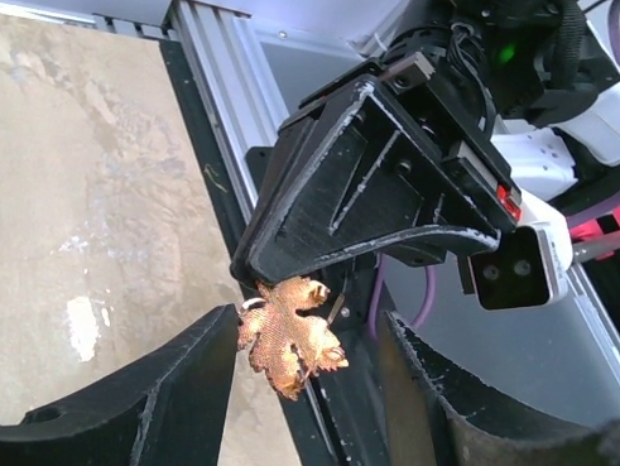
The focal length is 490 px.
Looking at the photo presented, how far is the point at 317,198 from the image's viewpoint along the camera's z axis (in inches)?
6.96

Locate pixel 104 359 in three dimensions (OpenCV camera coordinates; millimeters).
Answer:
(-141, 86, 341)

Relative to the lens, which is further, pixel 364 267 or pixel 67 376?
pixel 364 267

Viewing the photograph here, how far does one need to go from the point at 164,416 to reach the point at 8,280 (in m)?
0.303

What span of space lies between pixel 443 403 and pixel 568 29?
0.764ft

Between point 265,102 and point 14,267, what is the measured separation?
0.306 metres

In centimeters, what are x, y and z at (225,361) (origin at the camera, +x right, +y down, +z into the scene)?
(-2.2, 3.4, 13.1)

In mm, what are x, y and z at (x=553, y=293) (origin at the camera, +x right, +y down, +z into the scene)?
(119, 29, 233)

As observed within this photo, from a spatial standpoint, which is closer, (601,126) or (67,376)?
(67,376)

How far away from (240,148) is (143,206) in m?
0.126

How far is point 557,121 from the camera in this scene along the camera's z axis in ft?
0.974

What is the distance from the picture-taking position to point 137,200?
0.413 metres

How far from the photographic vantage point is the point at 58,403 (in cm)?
8.0

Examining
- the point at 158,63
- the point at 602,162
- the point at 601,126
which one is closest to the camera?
the point at 601,126

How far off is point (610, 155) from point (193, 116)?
39.9 cm

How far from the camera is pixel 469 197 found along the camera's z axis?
0.206 metres

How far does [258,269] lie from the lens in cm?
16.0

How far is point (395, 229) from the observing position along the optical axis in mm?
198

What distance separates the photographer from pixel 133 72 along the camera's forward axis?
1.556 ft

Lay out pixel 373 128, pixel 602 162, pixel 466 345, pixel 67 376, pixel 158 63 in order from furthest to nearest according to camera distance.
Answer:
pixel 466 345
pixel 158 63
pixel 602 162
pixel 67 376
pixel 373 128

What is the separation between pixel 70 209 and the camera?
37.8 centimetres

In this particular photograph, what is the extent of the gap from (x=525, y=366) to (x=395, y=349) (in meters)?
0.552

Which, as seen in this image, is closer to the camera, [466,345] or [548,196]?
[548,196]
